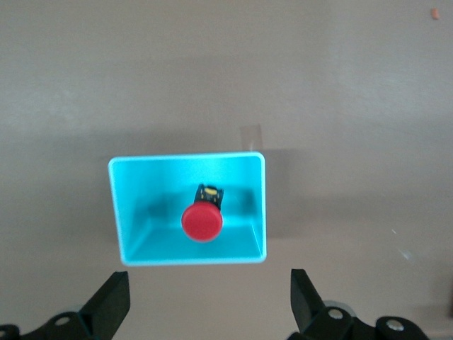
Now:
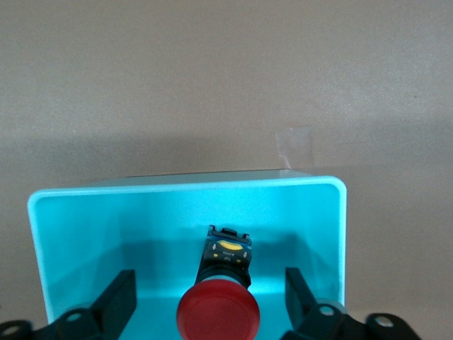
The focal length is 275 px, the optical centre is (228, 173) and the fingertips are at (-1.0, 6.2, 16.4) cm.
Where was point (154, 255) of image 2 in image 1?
[166, 202]
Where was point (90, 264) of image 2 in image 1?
[132, 203]
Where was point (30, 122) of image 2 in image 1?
[92, 120]
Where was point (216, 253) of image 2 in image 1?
[203, 195]
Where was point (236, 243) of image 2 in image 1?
[213, 190]
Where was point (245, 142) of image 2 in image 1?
[221, 134]
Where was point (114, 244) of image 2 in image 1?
[143, 194]
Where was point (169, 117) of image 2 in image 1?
[176, 118]
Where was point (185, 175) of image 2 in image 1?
[185, 152]
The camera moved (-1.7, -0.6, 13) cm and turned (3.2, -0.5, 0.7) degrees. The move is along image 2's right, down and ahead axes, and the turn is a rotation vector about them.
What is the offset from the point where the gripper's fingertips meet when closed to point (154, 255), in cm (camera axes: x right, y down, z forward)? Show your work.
Match in image 1: (166, 202)
Lens distortion: small
Corrected for the turn = (166, 202) rotated by (-3.2, 0.5, -0.7) degrees = (169, 218)
Parallax in y = 218 - 255 = -37 px
Pixels from centre = 218 - 173 = 45 px
Depth = (focal length * move down - pixels from centre * move ahead) / parallax = (275 * (-0.6) - 45 * 13) / (-37) = (-165 - 585) / (-37) = -750 / (-37) = 20.3 cm
Right of the camera = (x - centre x) * depth / focal length = (154 - 228) * 20.3 / 275 = -5.5 cm
Down from the camera = (y - centre y) * depth / focal length = (255 - 173) * 20.3 / 275 = 6.1 cm
From the fingertips = (right, down, depth) - fingertips = (-5.5, 6.1, 20.3) - (-1.0, 6.2, 16.4) = (-4.5, -0.1, 3.9) cm
Is that point where the fingertips would close? no
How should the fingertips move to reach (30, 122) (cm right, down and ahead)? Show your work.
Match in image 1: (92, 120)
Lens distortion: small
Corrected for the turn = (92, 120) rotated by (-3.2, 0.5, -0.7) degrees = (96, 138)
Parallax in x = 96 - 30 = 66 px
Pixels from centre = 96 - 228 = -132 px
Depth = (focal length * move right - pixels from centre * move ahead) / parallax = (275 * (-1.7) - (-132) * 13) / 66 = (-467.5 - (-1716)) / 66 = 1248.5 / 66 = 18.9 cm
Right of the camera ≈ -13.8 cm
Down from the camera ≈ -3.5 cm
From the fingertips = (right, down, depth) - fingertips = (-13.8, -3.5, 18.9) - (-1.0, 6.2, 16.4) = (-12.8, -9.7, 2.5) cm
Is that point where the fingertips would close? no
